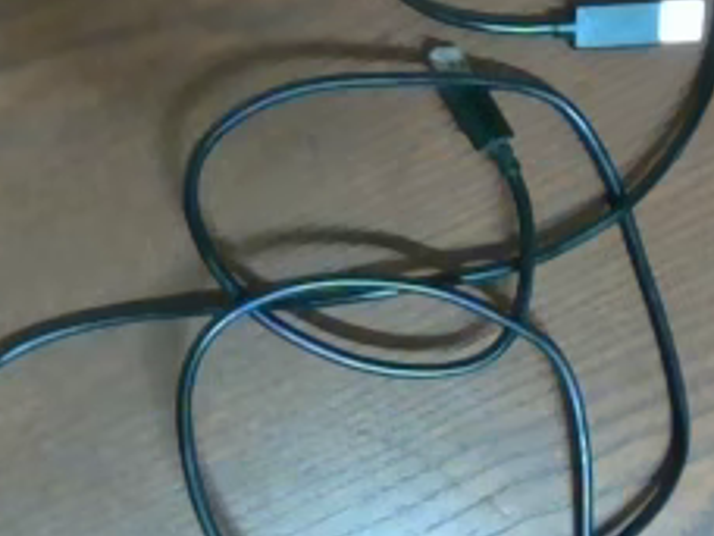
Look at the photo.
> At what distance from the camera does the surface at (57, 155) appear?
Depth: 300 millimeters.
> Tell me the distance from the camera to the silver plug seen at (643, 17).
Maybe 312 millimeters.
> What is the depth value of the surface at (649, 349)?
The surface at (649, 349) sits about 312 millimeters away.
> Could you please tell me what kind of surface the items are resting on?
A brown wood-grain surface
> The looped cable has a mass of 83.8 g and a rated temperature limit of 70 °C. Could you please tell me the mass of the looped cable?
The looped cable has a mass of 83.8 g.
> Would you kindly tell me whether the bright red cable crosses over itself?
It crosses itself, but it's black, not red.
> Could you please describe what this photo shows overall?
Dark cabling lies in loose, overlapping loops across a brown wood-grain surface. One connector with a dark body and a metallic tip sits near the upper middle, and another with a bluish-grey body and a bright white end is at the top right.
> How far away from the viewer does the surface at (186, 217) sit?
Somewhere near 301 millimeters.
